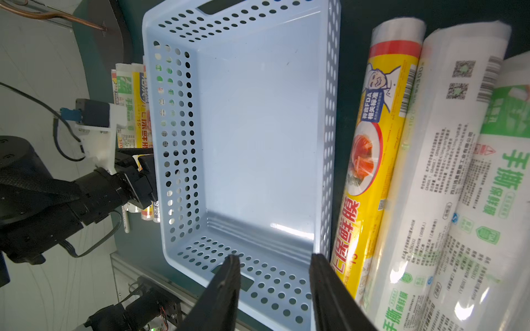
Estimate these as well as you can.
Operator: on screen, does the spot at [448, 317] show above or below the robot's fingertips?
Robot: below
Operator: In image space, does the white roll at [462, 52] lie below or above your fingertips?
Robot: above
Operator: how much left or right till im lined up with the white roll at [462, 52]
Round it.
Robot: right 13 centimeters
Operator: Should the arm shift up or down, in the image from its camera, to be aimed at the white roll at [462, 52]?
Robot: up
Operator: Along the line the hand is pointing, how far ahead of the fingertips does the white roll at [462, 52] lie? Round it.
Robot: 9 centimeters
